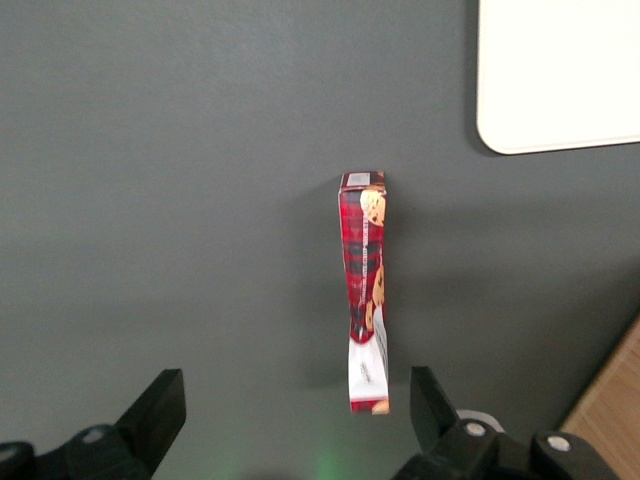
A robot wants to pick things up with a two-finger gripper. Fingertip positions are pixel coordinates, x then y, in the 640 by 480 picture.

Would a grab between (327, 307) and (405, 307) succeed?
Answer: Yes

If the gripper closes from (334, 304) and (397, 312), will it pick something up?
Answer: Yes

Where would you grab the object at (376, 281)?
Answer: [[337, 298], [393, 296]]

